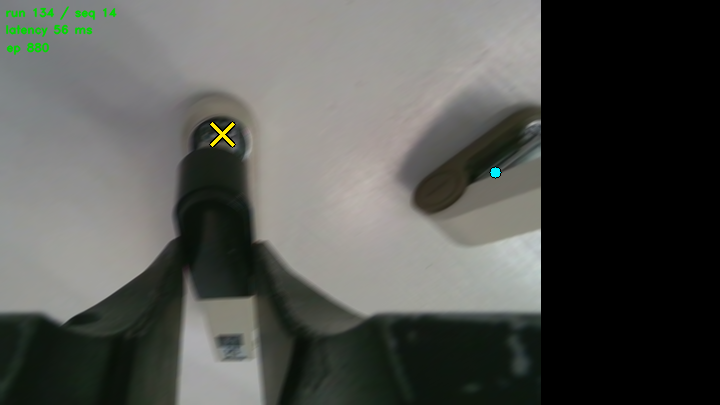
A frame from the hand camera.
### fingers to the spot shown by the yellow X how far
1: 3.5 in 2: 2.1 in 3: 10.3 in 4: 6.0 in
2

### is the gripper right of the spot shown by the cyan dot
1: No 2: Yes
1

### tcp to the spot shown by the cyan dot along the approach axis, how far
1.0 in

